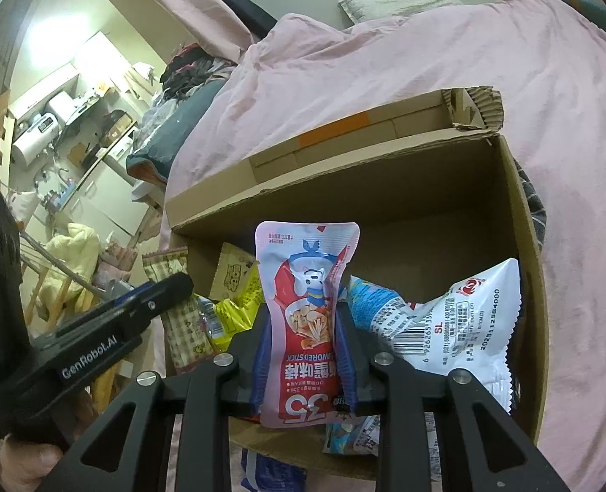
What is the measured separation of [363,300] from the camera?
13.2cm

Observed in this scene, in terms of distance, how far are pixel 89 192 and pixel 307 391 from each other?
8.701 ft

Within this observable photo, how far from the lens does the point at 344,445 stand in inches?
4.31

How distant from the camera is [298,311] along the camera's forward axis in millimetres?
111

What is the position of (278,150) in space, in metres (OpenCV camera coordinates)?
(-0.034, -0.133, 0.345)

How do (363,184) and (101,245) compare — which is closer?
(363,184)

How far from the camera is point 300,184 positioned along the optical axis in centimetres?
16.3

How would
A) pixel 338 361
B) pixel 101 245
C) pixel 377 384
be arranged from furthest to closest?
pixel 101 245 → pixel 338 361 → pixel 377 384

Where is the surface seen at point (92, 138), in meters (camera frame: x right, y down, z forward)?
(-2.402, -1.221, 2.038)

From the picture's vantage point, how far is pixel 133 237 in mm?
2160

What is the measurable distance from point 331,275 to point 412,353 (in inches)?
2.04

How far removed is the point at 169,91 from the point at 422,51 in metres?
0.82

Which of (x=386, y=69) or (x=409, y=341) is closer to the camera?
(x=409, y=341)

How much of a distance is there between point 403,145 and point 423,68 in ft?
1.63

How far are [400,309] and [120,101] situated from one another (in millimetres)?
3245

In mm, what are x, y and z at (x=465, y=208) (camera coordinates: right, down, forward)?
(139, -32, 191)

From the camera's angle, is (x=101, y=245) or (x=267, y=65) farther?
(x=101, y=245)

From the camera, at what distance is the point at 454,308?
92 millimetres

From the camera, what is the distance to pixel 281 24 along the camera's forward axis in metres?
0.66

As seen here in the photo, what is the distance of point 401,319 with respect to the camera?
0.11m

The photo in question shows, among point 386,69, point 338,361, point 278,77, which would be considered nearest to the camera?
point 338,361

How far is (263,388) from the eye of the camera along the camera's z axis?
77mm

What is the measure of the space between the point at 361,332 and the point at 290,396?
40 mm
